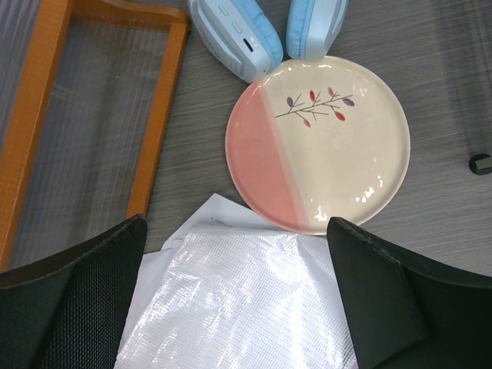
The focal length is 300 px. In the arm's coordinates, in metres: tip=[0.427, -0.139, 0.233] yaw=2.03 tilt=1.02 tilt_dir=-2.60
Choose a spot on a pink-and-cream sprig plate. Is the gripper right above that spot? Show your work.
Pink-and-cream sprig plate: pixel (317, 142)
Where the gripper would land: (265, 226)
Gap right in the image ≈ 0.062 m
Gap up in the image ≈ 0.099 m
Image right, in the arm's axes = (cos(yaw), sin(yaw)) = (cos(2.03), sin(2.03)) = (-0.443, 0.896)
Image up, in the arm's axes = (-sin(yaw), cos(yaw)) = (-0.896, -0.443)
Move = gap right · image right + gap up · image up = 0.062 · (-0.443, 0.896) + 0.099 · (-0.896, -0.443) = (-0.116, 0.012) m
Target = tip + move = (0.427, -0.139) + (-0.116, 0.012) = (0.311, -0.127) m
Length of the move = √((-0.116)² + 0.012²) = 0.117 m
Lined up (within 0.02 m)? 0.117 ≥ 0.02, so no
